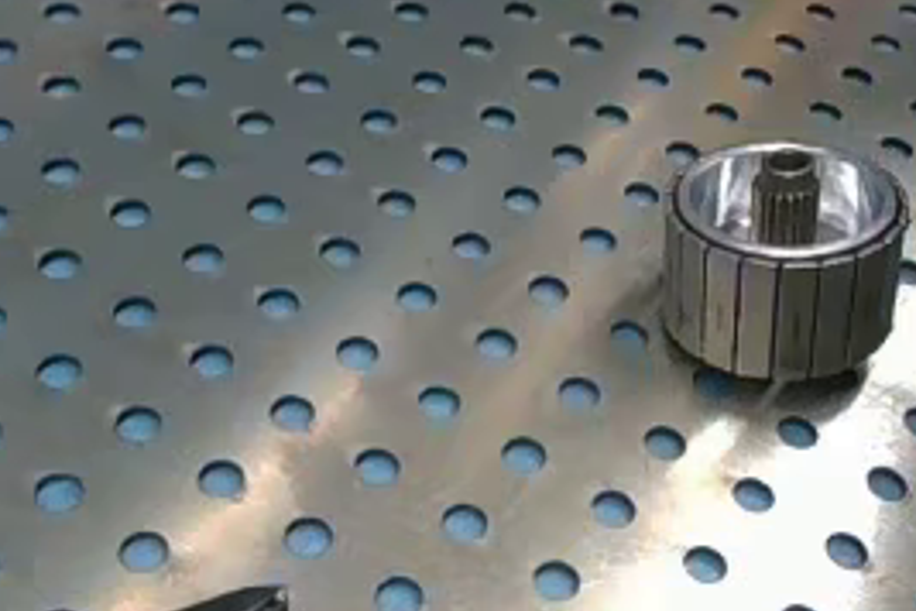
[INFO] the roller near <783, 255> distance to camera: 23.7 centimetres.
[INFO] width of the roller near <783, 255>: 4.3 centimetres.
